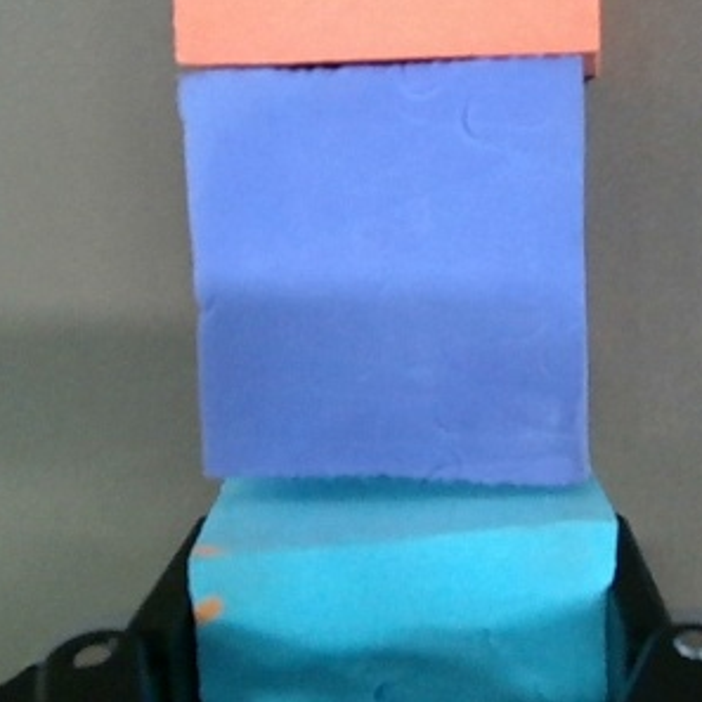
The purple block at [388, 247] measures 0.056 meters across.
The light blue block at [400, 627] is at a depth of 0.127 meters.
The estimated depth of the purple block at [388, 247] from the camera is 0.132 meters.
